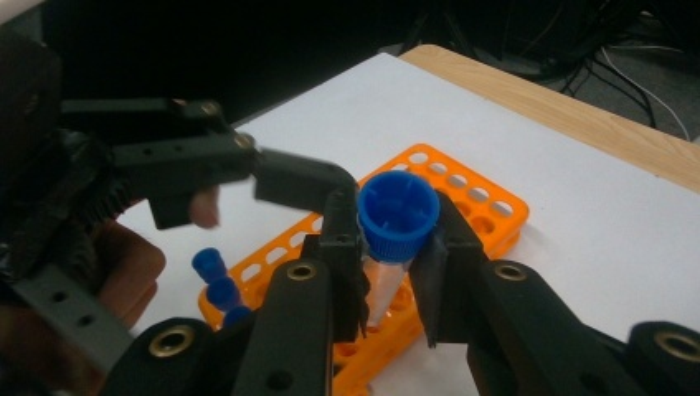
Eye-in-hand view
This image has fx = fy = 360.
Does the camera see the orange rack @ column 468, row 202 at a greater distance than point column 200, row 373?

yep

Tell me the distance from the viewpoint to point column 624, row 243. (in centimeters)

30.1 centimetres

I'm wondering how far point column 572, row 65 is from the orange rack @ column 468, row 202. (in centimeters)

155.0 centimetres

